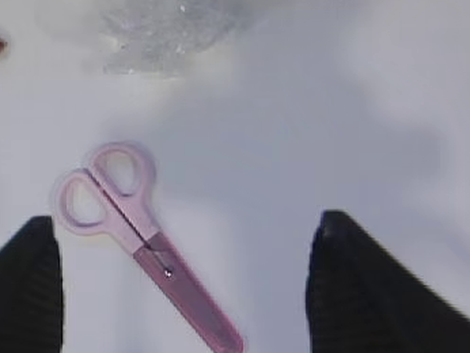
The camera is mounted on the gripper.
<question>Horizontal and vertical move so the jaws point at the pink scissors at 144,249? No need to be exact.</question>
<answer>Left 2 centimetres, down 14 centimetres.</answer>
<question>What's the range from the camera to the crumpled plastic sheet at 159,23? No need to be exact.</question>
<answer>About 37 centimetres.</answer>
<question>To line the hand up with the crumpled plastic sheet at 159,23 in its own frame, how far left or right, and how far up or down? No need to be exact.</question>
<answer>Left 1 centimetre, down 4 centimetres.</answer>
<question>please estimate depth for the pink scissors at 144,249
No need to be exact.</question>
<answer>About 33 centimetres.</answer>
